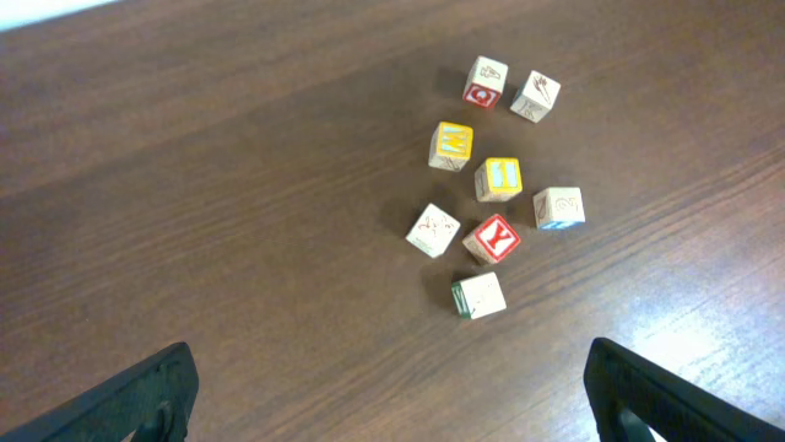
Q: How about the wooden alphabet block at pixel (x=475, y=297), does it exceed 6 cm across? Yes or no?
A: no
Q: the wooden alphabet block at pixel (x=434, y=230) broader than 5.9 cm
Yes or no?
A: no
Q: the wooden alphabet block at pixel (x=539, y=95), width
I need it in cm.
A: ~3.3 cm
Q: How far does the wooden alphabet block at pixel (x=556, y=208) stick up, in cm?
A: ~3.1 cm
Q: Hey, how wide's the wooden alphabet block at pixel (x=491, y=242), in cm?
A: ~3.8 cm
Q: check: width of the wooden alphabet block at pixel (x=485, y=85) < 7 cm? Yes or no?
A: yes
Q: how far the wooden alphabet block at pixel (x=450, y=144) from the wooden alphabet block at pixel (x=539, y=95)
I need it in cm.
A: ~10.4 cm
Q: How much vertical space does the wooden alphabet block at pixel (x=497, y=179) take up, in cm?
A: ~3.1 cm
